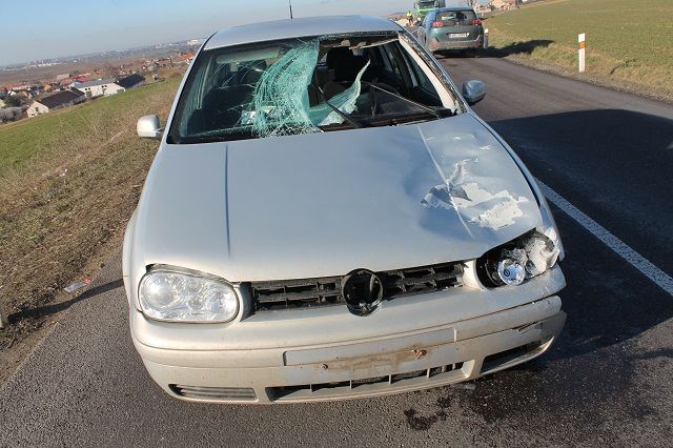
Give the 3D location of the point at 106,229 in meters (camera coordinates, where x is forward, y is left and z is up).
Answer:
(5.50, 2.29, -0.06)

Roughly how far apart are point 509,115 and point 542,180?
400cm

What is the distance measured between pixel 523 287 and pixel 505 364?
347mm

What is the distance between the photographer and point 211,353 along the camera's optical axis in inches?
83.0

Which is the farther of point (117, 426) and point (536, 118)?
point (536, 118)

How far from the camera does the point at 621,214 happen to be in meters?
4.54

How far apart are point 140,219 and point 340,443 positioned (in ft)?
4.35

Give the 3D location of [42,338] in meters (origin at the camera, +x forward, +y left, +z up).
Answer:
(3.53, 1.88, -0.73)

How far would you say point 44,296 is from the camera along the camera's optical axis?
4117 millimetres

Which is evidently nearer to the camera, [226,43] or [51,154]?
[226,43]

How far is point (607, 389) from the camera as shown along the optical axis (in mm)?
2520

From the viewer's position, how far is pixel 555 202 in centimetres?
494

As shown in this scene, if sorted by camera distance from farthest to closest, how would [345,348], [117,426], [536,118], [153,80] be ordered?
[153,80], [536,118], [117,426], [345,348]

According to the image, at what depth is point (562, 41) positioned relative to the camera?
861 inches

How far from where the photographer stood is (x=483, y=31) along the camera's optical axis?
65.7 ft

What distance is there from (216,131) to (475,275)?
183cm

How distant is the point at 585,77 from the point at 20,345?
1323 cm

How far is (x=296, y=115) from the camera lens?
3381 millimetres

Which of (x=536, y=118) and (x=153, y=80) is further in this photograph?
(x=153, y=80)

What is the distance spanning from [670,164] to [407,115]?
3856 mm

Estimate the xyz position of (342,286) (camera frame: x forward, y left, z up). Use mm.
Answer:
(2111, -22, -239)

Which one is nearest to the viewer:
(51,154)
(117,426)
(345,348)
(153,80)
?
(345,348)

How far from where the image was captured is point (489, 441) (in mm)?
2297
